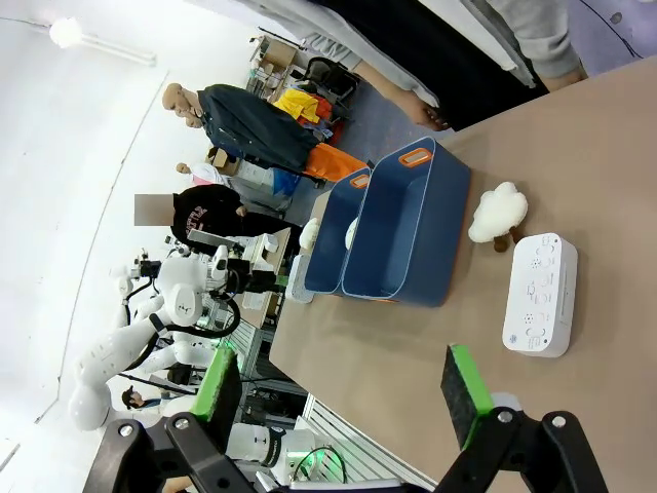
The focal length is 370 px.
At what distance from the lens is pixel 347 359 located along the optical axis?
0.768 meters

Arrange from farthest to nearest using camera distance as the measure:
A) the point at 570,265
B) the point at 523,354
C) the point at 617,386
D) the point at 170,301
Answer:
1. the point at 170,301
2. the point at 523,354
3. the point at 570,265
4. the point at 617,386

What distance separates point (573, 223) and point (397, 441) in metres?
0.418

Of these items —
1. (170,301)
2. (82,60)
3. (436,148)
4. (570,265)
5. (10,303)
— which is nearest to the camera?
(570,265)

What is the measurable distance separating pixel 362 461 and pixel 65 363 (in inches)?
181.29

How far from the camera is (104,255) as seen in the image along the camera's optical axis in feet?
14.409

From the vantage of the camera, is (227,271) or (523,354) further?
(227,271)

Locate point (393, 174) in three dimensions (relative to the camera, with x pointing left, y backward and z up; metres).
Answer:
(-0.128, -0.727, 0.157)

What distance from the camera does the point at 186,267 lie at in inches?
34.00

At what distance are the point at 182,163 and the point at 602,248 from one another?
19.048 feet

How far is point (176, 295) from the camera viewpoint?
2.708 feet

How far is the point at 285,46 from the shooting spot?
4642mm

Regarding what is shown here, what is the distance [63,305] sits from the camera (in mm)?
3857

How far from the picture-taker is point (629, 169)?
1.070 feet

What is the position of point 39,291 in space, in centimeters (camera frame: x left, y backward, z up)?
(362.5, -363.4, -48.1)

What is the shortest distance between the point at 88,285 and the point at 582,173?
5175mm

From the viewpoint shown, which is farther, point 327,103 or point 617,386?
point 327,103

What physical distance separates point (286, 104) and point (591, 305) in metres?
4.327

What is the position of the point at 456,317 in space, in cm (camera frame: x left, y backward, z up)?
(-19.0, -53.1, -9.8)

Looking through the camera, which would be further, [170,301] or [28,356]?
[28,356]

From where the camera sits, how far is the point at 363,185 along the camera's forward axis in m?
0.868

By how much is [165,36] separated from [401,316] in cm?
549.9

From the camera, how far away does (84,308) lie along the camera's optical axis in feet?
13.416
